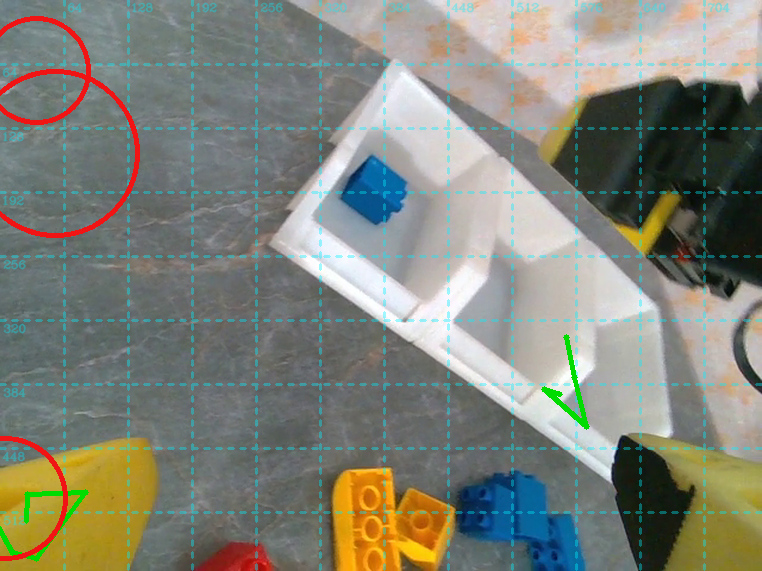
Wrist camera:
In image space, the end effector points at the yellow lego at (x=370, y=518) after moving down.
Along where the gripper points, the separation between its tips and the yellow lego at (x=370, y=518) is 11.3 cm.
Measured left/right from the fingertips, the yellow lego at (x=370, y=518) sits 0.5 cm to the left.
